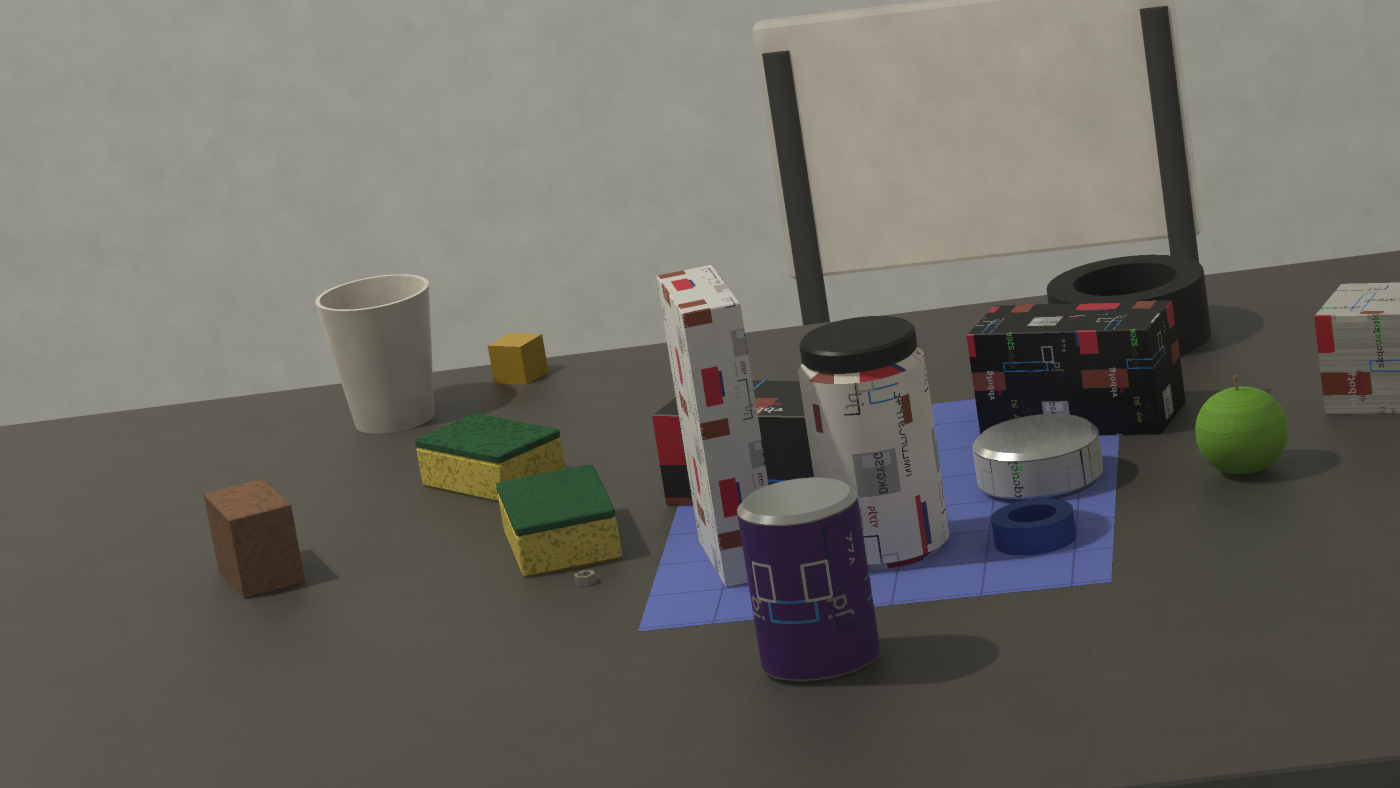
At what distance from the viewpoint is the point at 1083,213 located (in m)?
4.592

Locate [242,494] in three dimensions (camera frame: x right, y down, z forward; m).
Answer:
(-0.313, 0.069, 3.120)

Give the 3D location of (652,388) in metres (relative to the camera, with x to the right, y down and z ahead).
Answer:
(-0.035, -0.004, 3.400)

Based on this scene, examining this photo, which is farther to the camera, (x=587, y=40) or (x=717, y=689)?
(x=587, y=40)

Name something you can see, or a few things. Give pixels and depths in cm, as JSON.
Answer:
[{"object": "can", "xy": [1038, 457], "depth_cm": 302.0}, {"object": "cup", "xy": [382, 349], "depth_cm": 336.5}]

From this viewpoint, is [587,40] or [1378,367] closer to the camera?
[1378,367]

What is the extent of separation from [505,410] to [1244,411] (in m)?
0.647

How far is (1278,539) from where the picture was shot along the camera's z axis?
2.898 metres

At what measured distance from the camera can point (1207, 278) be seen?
11.322 feet

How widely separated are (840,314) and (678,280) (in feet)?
9.430

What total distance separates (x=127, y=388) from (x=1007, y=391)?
3.008 m

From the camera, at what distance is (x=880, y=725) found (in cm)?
270.3

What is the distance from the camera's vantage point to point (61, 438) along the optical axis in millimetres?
3506

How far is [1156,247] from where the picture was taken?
18.932ft

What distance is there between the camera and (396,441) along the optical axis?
3.371 metres

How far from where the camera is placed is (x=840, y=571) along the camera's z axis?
276.2cm

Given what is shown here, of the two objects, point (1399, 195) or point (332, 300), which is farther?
point (1399, 195)

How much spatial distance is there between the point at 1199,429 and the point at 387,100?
115.76 inches
